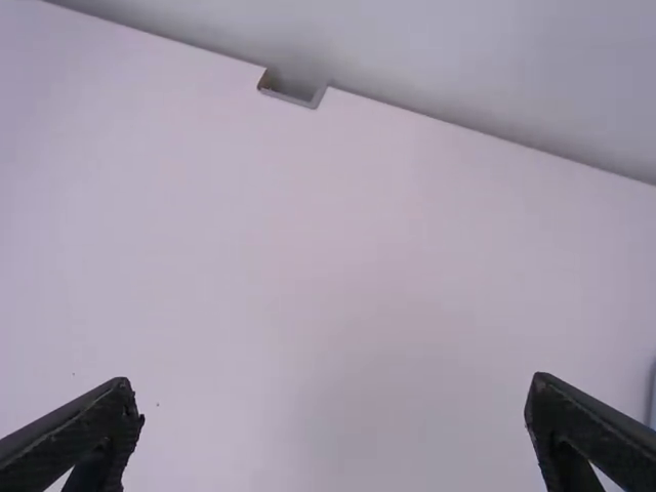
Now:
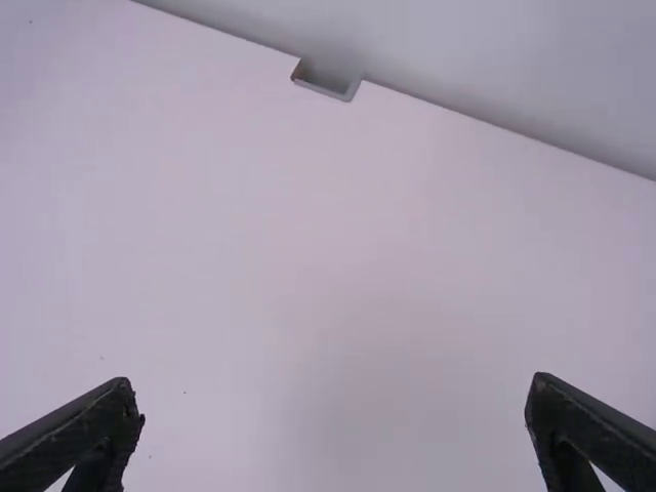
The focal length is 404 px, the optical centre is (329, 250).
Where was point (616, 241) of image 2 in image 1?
[581, 235]
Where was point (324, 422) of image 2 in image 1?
[298, 429]
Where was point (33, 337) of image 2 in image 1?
[1, 358]
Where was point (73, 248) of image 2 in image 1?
[42, 266]
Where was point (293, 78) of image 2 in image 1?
[260, 87]
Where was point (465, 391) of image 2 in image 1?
[438, 390]
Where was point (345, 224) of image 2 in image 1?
[314, 230]
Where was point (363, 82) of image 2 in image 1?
[329, 89]
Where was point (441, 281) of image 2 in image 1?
[410, 282]
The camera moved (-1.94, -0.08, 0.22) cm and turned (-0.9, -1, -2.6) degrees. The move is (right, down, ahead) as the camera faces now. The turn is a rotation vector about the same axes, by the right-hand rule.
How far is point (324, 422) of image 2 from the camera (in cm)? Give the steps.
In image 1: (298, 429)
Lens distortion: small
With the camera's turn undone = (298, 429) rotated by (0.9, 1, 2.6) degrees = (297, 420)
Shift in x = 297 - 324 = -27 px
Pixels from centre = 297 - 329 = -32 px
Depth = (focal length * move right - pixels from centre * move ahead) / shift = (404 * (-1.94) - (-32) * 0.22) / (-27) = (-783.76 - (-7.04)) / (-27) = -776.72 / (-27) = 28.8 cm
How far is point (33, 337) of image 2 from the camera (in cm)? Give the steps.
In image 1: (1, 358)
Lens distortion: small
With the camera's turn undone = (1, 358) rotated by (0.9, 1, 2.6) degrees = (9, 335)
Shift in x = 9 - 33 = -24 px
Pixels from centre = 9 - 329 = -320 px
Depth = (focal length * move right - pixels from centre * move ahead) / shift = (404 * (-1.94) - (-320) * 0.22) / (-24) = (-783.76 - (-70.4)) / (-24) = -713.36 / (-24) = 29.7 cm
